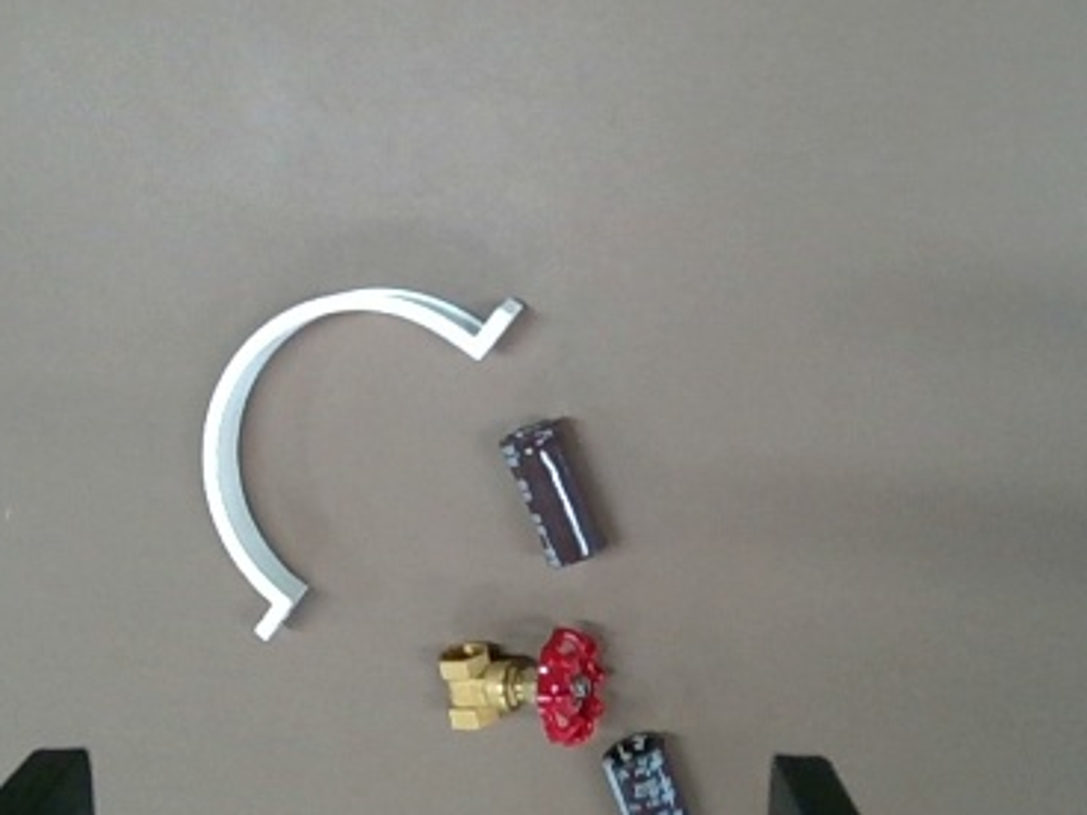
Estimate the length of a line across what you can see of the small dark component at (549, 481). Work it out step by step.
True size ≈ 6.3 cm
Edge pixels: (531, 427), (576, 561)
Apparent size = √((576 - 531)² + (561 - 427)²) = 141 px
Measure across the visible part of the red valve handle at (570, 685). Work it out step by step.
True size ≈ 5.0 cm
Edge pixels: (570, 630), (570, 745)
Apparent size = 745 - 630 = 115 px
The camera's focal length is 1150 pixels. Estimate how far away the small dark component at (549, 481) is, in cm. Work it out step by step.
Distance = focal length · true size / apparent size = 1150 · 6.3 / 141 = 51.4 cm
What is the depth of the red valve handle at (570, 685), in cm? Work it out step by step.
Distance = focal length · true size / apparent size = 1150 · 5.0 / 115 = 50.0 cm
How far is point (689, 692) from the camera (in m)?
0.533
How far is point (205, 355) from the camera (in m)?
0.555
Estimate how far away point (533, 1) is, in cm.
50.1
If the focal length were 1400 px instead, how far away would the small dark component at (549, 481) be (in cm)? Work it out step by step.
Distance = focal length · true size / apparent size = 1400 · 6.3 / 141 = 62.6 cm
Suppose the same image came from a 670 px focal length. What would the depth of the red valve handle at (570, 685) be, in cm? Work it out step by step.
Distance = focal length · true size / apparent size = 670 · 5.0 / 115 = 29.1 cm
